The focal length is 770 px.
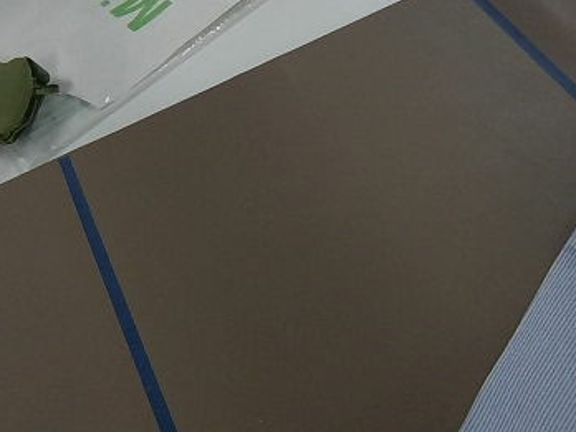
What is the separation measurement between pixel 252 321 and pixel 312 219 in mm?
94

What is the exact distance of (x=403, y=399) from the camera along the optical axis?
0.512 meters

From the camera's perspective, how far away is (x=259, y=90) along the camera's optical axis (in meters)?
0.675

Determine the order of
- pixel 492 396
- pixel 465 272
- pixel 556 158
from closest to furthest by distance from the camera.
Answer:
pixel 492 396, pixel 465 272, pixel 556 158

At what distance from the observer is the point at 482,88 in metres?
0.640

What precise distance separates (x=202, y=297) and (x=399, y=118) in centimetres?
22.0

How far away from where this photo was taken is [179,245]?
60.1cm

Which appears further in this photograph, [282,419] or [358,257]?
[358,257]

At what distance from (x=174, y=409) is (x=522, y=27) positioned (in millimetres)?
434

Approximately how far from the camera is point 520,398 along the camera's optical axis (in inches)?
19.72

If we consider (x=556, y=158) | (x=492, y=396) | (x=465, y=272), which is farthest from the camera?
(x=556, y=158)

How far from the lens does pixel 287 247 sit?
1.924 ft

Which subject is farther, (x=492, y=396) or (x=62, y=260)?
(x=62, y=260)

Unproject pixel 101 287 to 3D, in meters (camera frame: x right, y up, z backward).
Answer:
(-0.142, -0.054, -0.592)

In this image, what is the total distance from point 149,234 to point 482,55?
322mm

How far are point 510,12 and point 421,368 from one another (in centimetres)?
34.5

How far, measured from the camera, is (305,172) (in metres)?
0.621

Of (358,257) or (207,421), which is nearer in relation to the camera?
(207,421)

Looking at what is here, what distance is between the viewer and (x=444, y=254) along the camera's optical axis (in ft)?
1.852

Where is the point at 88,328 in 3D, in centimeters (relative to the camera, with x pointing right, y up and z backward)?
(-14.7, -8.3, -57.5)

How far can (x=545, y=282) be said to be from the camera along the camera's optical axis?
1.776ft

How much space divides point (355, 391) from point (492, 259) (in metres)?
0.139

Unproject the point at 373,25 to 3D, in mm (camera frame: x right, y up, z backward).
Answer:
(78, 175, -697)
